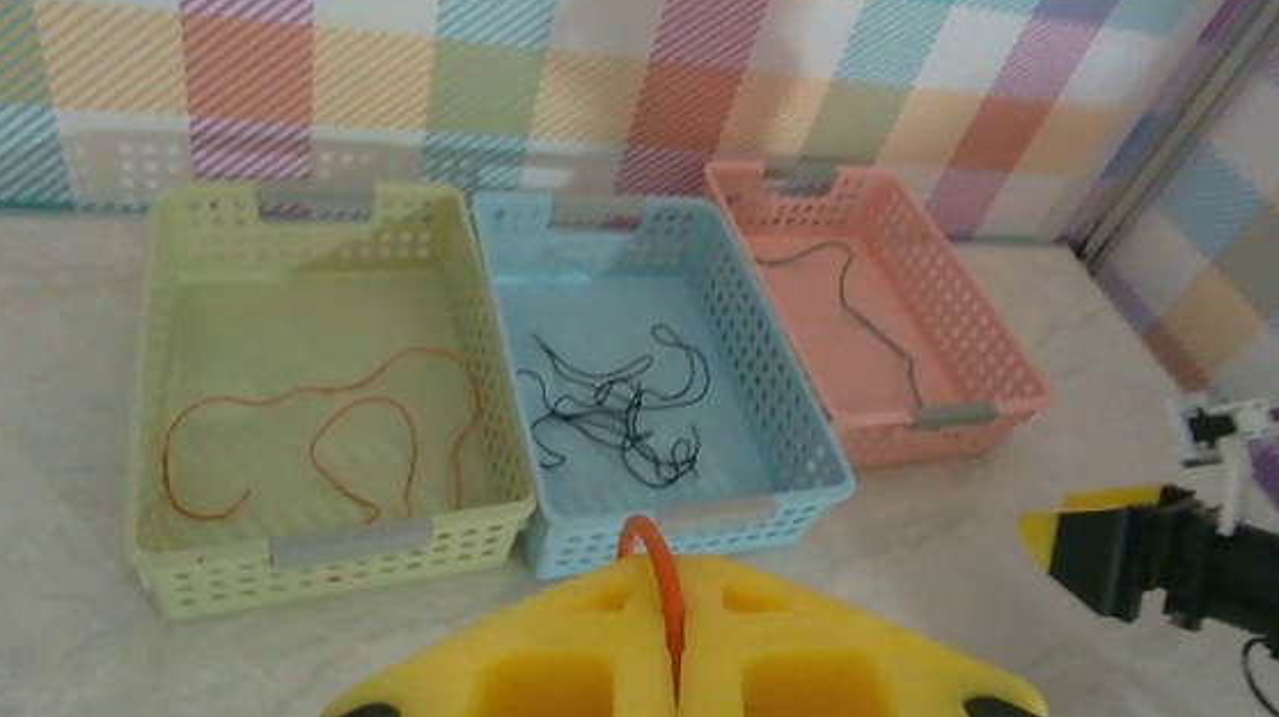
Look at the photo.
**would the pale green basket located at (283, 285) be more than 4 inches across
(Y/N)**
Y

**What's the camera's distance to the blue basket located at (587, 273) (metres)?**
0.769 metres

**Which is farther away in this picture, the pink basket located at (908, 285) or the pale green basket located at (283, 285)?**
The pink basket

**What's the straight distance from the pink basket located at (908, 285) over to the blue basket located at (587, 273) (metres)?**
0.309 metres

